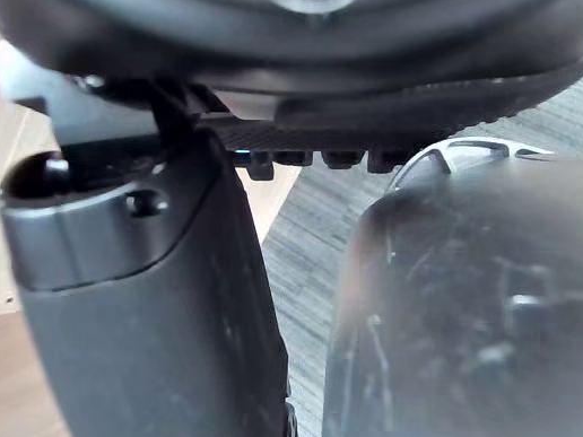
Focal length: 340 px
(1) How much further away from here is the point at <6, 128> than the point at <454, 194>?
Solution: 13.5 cm.
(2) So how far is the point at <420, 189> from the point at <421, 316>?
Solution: 5.0 cm.
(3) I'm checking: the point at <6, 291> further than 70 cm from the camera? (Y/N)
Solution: N.
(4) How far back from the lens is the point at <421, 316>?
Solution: 6.0 cm.
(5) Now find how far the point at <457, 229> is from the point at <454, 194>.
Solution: 2.0 cm.
